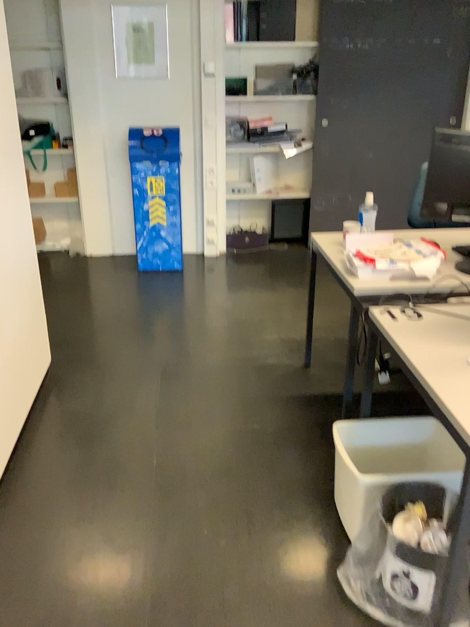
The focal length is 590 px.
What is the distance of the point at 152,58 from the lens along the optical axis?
14.9ft

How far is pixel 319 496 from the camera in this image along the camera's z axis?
2253mm

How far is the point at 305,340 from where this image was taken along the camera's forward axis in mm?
3169

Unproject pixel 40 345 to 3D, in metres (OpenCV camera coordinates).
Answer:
(-0.95, 0.16, 2.88)

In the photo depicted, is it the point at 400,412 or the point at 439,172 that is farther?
the point at 400,412

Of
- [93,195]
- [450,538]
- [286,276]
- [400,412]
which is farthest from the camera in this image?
[93,195]

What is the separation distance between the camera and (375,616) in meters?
1.76

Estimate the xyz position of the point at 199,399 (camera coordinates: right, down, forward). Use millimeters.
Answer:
(-175, 421, 2928)

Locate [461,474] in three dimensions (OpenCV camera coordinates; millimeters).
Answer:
(549, 389, 1449)

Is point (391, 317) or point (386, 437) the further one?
point (386, 437)

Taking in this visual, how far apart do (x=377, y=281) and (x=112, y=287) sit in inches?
102

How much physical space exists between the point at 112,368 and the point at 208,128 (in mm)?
2445

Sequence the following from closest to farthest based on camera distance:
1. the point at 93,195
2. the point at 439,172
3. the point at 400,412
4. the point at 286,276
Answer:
the point at 439,172 → the point at 400,412 → the point at 286,276 → the point at 93,195

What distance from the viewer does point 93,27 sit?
4.45m

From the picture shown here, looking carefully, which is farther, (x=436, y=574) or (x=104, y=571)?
(x=104, y=571)

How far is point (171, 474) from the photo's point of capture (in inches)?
93.7

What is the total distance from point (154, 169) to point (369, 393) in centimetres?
250

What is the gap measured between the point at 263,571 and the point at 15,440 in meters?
1.25

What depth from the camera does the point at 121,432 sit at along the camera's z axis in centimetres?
266

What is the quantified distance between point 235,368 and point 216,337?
0.42 metres

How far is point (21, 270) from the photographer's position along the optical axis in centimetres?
263

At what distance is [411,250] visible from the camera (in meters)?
2.62

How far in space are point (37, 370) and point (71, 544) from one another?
1.02 meters
